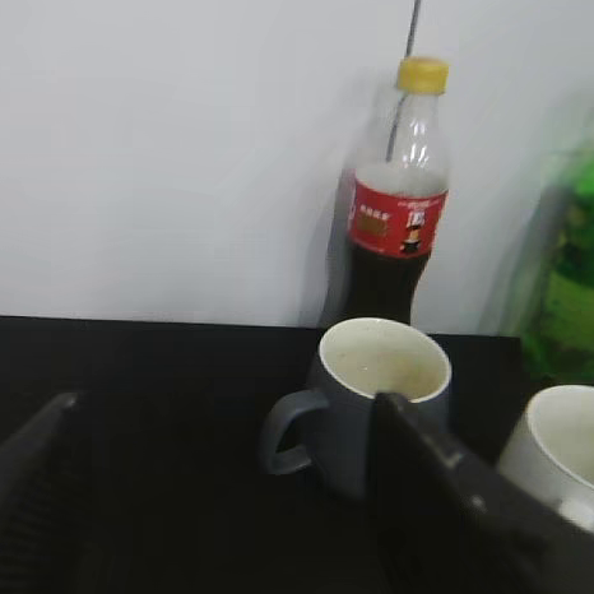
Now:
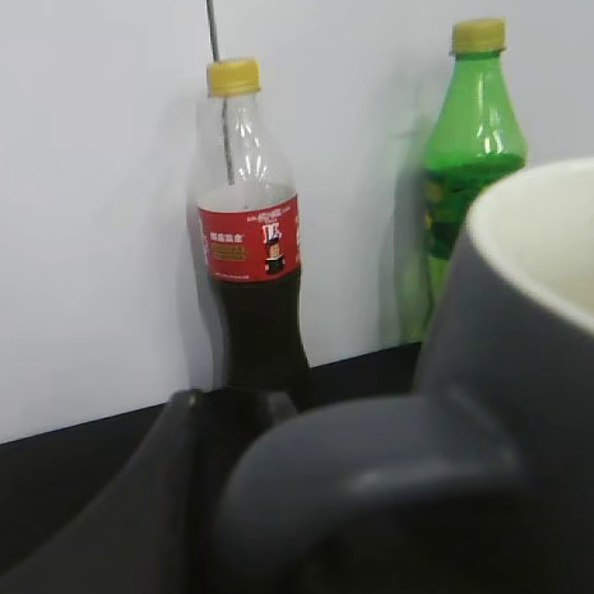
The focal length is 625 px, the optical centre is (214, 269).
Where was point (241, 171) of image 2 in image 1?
[405, 157]
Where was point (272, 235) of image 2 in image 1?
[415, 221]
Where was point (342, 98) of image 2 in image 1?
[516, 106]
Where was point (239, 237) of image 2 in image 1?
[385, 216]
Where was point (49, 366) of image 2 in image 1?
[190, 274]
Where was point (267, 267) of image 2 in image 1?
[402, 247]
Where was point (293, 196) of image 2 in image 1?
[444, 192]
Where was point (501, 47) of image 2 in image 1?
out of view
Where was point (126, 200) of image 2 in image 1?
[292, 155]
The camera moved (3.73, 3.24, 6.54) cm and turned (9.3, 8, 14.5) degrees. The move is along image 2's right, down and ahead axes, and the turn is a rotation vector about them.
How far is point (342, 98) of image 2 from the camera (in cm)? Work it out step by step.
In image 1: (516, 106)
Lens distortion: small
Without the rotation = (516, 106) rotated by (-9.3, -8, -14.5) degrees = (374, 162)
Disparity in y = 162 - 98 = 64 px
Pixels from centre = 162 - 269 = -107 px
Depth = (focal length * move down - pixels from centre * move ahead) / disparity = (625 * 3.24 - (-107) * 6.54) / 64 = (2025 - (-699.78)) / 64 = 2724.78 / 64 = 42.6 cm
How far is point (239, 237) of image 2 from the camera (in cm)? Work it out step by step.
In image 1: (385, 216)
Lens distortion: small
Without the rotation = (385, 216) rotated by (-9.3, -8, -14.5) degrees = (289, 288)
Disparity in y = 288 - 237 = 51 px
Pixels from centre = 288 - 269 = 19 px
Depth = (focal length * move down - pixels from centre * move ahead) / disparity = (625 * 3.24 - 19 * 6.54) / 51 = (2025 - 124.26) / 51 = 1900.74 / 51 = 37.3 cm
